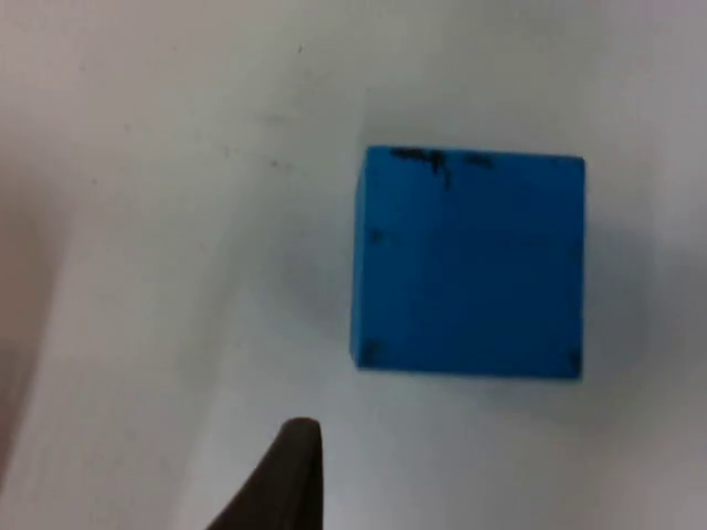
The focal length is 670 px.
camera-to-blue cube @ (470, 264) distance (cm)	14.9
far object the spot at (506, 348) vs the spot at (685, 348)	spot at (685, 348)
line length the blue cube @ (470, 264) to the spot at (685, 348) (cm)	9.7
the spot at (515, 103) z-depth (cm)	21.0
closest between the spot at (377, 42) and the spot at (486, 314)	spot at (486, 314)
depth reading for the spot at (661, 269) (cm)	20.8
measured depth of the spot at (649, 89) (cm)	21.2
